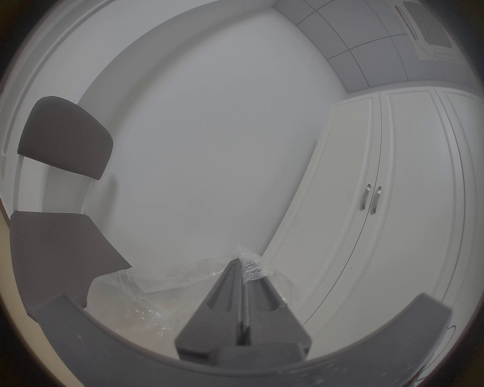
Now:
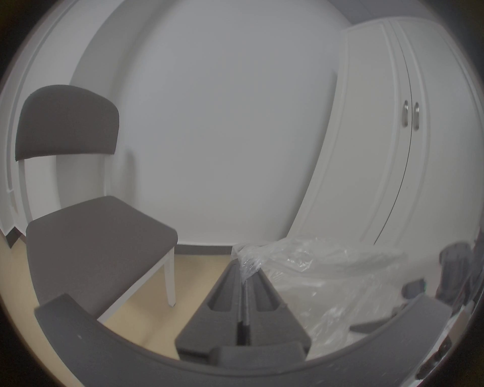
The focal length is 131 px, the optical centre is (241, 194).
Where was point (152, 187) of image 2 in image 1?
[125, 216]
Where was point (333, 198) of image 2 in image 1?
[286, 263]
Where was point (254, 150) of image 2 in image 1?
[224, 206]
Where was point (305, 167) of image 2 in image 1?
[271, 226]
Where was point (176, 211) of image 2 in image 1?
[141, 244]
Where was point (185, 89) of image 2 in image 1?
[176, 139]
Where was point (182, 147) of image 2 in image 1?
[160, 190]
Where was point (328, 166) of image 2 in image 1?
[287, 233]
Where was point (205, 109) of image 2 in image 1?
[189, 161]
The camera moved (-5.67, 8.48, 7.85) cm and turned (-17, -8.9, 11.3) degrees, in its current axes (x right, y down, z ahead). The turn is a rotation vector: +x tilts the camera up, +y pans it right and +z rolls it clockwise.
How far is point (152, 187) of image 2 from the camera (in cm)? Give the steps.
Match in image 1: (125, 216)
Lens distortion: too large to triangulate
Depth by eye ~ 57.6 cm
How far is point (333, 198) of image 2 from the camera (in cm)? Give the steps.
Match in image 1: (286, 263)
Lens distortion: too large to triangulate
Depth by eye ~ 49.5 cm
